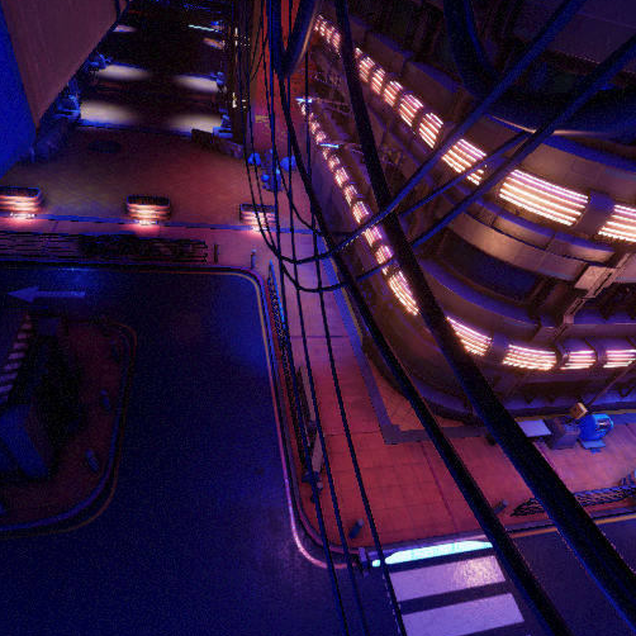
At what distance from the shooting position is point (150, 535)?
439 inches

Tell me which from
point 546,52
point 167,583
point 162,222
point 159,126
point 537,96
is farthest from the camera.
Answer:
point 159,126

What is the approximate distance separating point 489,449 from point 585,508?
3.61 m

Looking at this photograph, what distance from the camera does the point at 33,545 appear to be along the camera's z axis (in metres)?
10.5

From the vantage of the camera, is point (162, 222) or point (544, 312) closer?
point (544, 312)

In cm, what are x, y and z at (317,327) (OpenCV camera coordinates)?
(-6, 48, 1864)

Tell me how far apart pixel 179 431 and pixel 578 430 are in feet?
48.9

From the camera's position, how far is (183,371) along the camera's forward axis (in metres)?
15.6

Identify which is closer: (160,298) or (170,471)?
(170,471)

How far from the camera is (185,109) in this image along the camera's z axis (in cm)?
3647

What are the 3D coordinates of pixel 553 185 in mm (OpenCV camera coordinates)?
(5527, -3095, 9811)

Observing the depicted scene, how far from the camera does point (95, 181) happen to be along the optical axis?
80.5 ft

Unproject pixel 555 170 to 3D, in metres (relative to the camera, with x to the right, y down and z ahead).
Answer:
(5.71, -3.53, 10.04)

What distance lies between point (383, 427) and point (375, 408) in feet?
2.86

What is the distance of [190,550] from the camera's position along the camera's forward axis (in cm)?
1107

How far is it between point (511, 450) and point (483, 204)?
1197 cm

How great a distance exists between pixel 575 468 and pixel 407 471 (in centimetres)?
694

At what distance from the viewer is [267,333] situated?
1789 centimetres

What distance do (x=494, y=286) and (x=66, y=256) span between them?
1846 centimetres

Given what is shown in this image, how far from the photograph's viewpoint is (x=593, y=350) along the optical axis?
43.5 ft

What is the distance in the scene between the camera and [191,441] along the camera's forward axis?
13.5m

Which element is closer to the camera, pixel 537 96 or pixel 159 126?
pixel 537 96

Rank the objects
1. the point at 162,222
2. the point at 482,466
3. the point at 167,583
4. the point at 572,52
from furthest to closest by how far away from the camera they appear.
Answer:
the point at 162,222
the point at 482,466
the point at 167,583
the point at 572,52
